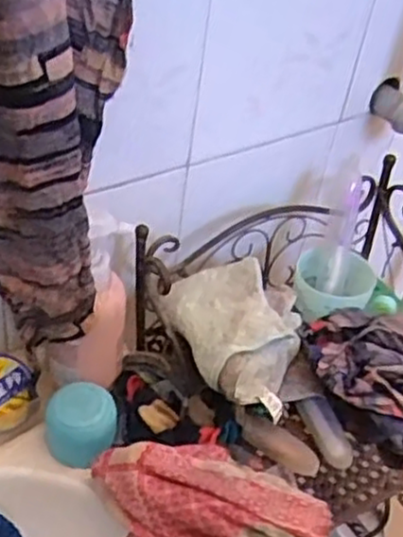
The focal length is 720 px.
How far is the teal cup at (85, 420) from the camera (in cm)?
65.1
